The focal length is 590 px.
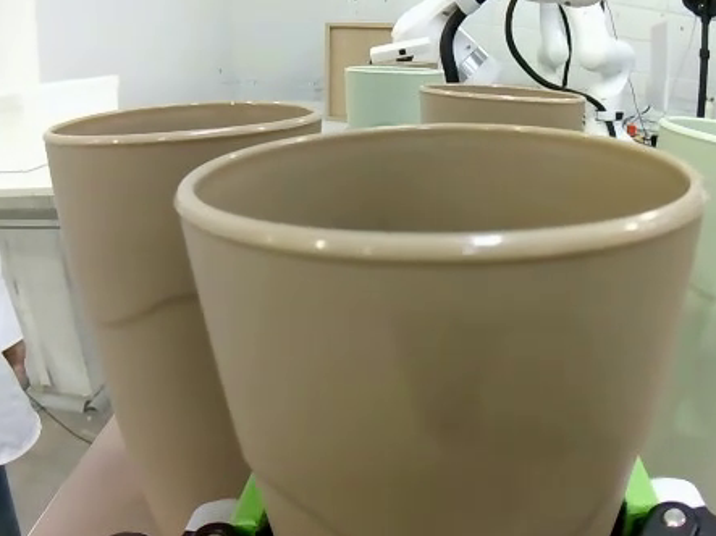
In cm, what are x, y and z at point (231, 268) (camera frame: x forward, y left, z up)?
(6.4, 1.4, 0.0)

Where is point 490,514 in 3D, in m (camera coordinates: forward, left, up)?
(0.069, -0.017, -0.031)

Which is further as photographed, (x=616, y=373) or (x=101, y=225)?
(x=101, y=225)

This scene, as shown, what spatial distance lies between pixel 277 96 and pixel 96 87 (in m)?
2.29

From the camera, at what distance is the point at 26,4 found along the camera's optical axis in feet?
4.64

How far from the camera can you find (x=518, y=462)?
0.214 ft

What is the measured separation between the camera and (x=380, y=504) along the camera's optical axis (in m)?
0.07

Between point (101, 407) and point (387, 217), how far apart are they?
2.01 meters

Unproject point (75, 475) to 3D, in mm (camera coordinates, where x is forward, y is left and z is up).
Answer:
(245, 135, -98)

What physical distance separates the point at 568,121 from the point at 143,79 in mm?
2231

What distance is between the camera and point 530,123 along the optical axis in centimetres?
25.9

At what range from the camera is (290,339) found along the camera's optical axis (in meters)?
0.06

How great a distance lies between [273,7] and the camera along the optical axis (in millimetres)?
3130

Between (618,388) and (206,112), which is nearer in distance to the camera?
(618,388)

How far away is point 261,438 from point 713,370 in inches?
7.09

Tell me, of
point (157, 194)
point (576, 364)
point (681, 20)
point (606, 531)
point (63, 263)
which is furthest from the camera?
point (681, 20)

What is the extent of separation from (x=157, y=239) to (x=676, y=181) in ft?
0.40

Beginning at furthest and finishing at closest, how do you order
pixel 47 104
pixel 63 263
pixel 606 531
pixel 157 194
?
pixel 63 263 → pixel 47 104 → pixel 157 194 → pixel 606 531

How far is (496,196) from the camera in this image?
118 mm

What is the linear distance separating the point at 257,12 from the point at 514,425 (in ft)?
11.37

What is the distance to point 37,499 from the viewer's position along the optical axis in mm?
1377

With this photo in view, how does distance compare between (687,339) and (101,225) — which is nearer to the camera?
(101,225)

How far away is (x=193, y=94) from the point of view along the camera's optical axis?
2676 millimetres
